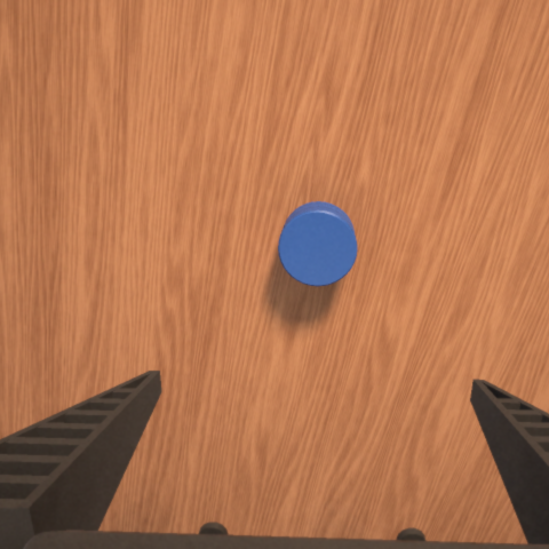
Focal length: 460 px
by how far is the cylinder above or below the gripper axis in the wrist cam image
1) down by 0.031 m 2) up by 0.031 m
2
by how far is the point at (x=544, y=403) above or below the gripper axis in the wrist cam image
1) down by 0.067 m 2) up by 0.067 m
1
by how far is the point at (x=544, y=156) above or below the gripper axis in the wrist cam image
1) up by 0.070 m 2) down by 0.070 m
1
